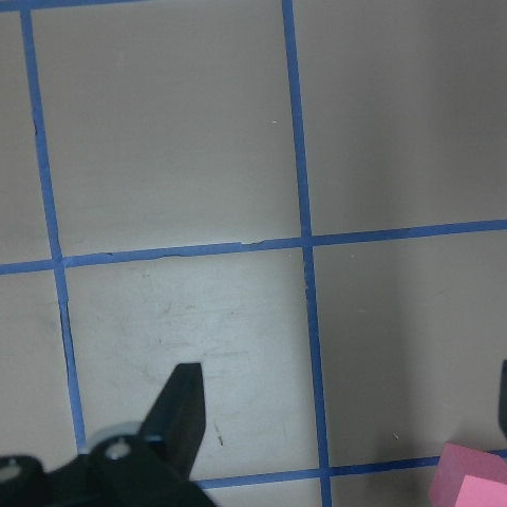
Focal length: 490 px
Prompt: I want to touch the pink cube. How should I move, in my own frame?
Response: To touch the pink cube, the robot must shift its gripper 12.4 centimeters right, 22.0 centimeters down and 24.8 centimeters forward.

